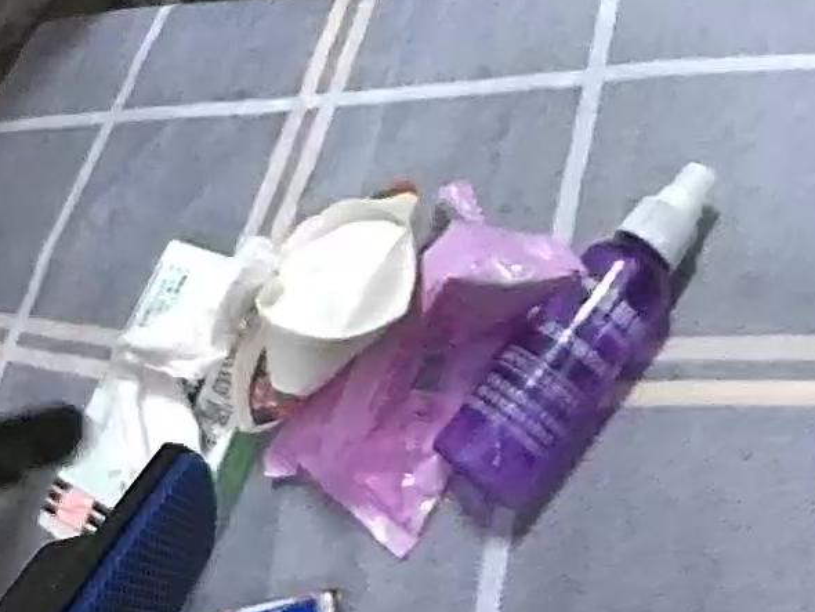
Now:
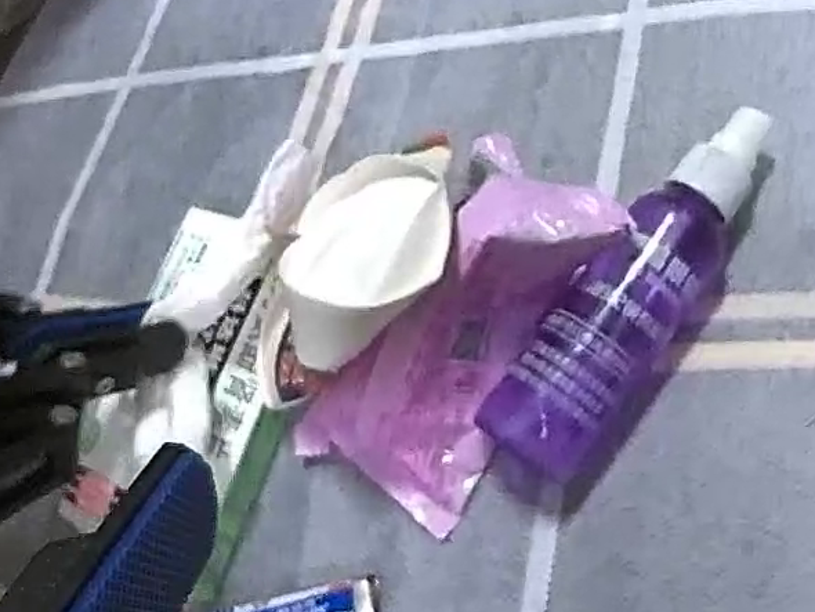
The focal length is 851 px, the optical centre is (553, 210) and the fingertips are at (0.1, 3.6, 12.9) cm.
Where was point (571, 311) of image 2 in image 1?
[525, 348]
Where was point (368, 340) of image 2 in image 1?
[336, 370]
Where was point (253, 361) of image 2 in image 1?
[228, 387]
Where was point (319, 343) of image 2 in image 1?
[291, 371]
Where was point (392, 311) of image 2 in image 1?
[360, 344]
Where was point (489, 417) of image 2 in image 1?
[447, 445]
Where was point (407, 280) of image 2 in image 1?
[374, 315]
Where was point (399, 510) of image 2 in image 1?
[361, 529]
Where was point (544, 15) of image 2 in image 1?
[509, 70]
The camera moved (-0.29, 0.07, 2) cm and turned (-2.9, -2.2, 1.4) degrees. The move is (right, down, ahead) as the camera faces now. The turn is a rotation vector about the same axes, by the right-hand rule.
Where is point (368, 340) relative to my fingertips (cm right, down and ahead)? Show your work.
In image 1: (336, 370)
Lens distortion: too large to triangulate
Depth ≈ 20.8 cm
Right of the camera = (x - centre x) * depth / focal length = (368 - 553) * 20.8 / 851 = -4.5 cm
Down from the camera = (y - centre y) * depth / focal length = (340 - 210) * 20.8 / 851 = 3.2 cm
Offset = (right, down, depth) - fingertips = (-4.5, 3.2, 20.8) - (0.1, 3.6, 12.9) = (-4.6, -0.4, 7.9) cm
Between the fingers? no
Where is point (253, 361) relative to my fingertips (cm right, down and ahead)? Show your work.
In image 1: (228, 387)
Lens distortion: too large to triangulate
Depth ≈ 26.1 cm
Right of the camera ≈ -9.7 cm
Down from the camera ≈ 4.9 cm
Offset = (right, down, depth) - fingertips = (-9.7, 4.9, 26.1) - (0.1, 3.6, 12.9) = (-9.8, 1.3, 13.2) cm
Between the fingers? no
